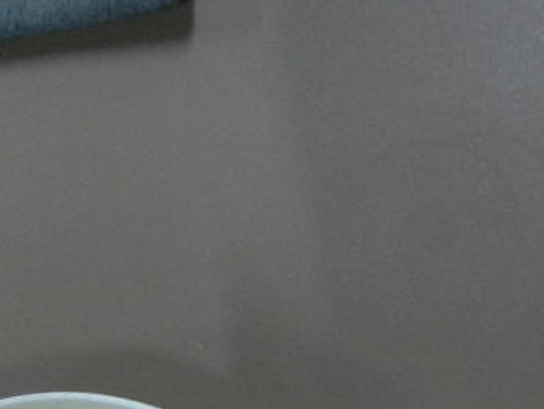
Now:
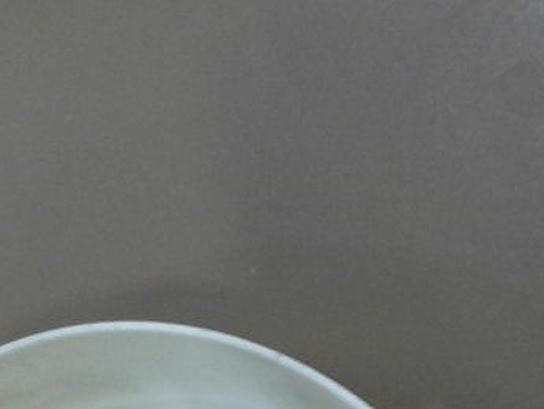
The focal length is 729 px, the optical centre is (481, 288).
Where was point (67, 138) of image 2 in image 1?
[56, 218]
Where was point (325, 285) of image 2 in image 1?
[257, 365]
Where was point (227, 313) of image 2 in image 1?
[177, 379]
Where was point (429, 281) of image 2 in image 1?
[339, 372]
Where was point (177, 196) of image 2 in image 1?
[144, 278]
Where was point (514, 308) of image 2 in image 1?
[403, 401]
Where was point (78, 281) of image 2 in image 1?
[57, 339]
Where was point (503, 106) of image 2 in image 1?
[410, 238]
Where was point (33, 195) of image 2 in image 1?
[25, 262]
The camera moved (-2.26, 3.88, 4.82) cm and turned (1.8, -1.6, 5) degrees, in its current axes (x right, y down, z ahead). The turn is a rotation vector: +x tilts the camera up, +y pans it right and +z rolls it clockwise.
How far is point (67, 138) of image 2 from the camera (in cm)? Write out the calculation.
In image 1: (56, 218)
Lens distortion: small
Without the rotation = (56, 218) rotated by (-1.8, 1.6, -5) degrees = (80, 278)
Shift in y = 278 - 138 = 140 px
Pixels from centre = 278 - 288 = -10 px
Depth = (focal length · move down - pixels from centre · move ahead) / shift = (729 · 3.88 - (-10) · 4.82) / 140 = (2828.52 - (-48.2)) / 140 = 2876.72 / 140 = 20.5 cm
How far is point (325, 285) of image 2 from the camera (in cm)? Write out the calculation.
In image 1: (257, 365)
Lens distortion: small
Without the rotation = (257, 365) rotated by (-1.8, 1.6, -5) degrees = (287, 406)
Shift in y = 406 - 285 = 121 px
Pixels from centre = 406 - 288 = 118 px
Depth = (focal length · move down - pixels from centre · move ahead) / shift = (729 · 3.88 - 118 · 4.82) / 121 = (2828.52 - 568.76) / 121 = 2259.76 / 121 = 18.7 cm
